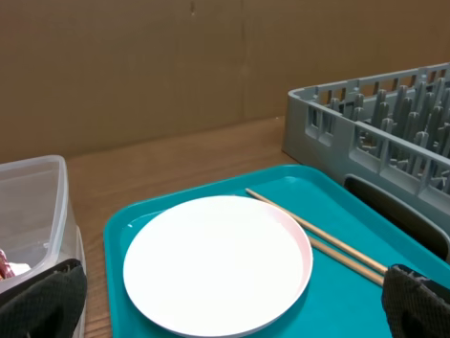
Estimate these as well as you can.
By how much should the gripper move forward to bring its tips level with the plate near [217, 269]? 16.4 centimetres
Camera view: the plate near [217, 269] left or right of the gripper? left
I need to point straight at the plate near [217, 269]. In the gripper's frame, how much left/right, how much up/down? left: 1.9 centimetres; down: 15.8 centimetres
